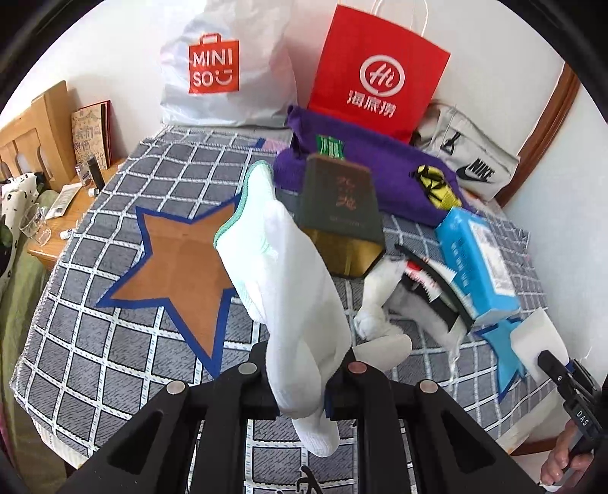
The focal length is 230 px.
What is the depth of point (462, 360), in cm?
20.7
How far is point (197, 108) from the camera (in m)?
0.30
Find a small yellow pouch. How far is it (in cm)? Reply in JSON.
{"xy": [433, 184], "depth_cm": 37.6}
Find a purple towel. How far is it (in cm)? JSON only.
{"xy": [380, 167], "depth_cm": 37.4}
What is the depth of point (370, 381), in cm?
7.2
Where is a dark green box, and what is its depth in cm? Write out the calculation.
Position in the image: (342, 213)
Edge pixels: (296, 209), (383, 226)
Apparent span = √((383 − 296)² + (226 − 209)²) = 89 px
Real span ≈ 7.8 cm
Depth = focal length × real span / apparent span = 230 × 7.8 / 89 = 20.2 cm
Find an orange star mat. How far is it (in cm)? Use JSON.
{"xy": [179, 262], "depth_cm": 20.1}
